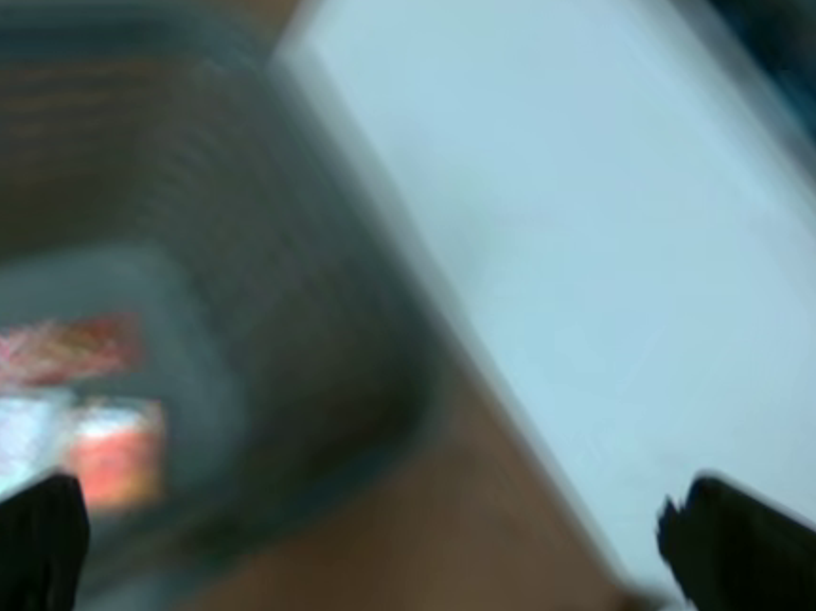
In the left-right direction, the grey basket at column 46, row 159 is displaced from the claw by 9 in to the left.
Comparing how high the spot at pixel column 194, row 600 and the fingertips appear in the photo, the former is lower.
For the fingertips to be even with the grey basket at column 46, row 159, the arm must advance 13 in.
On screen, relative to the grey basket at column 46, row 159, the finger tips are lower.
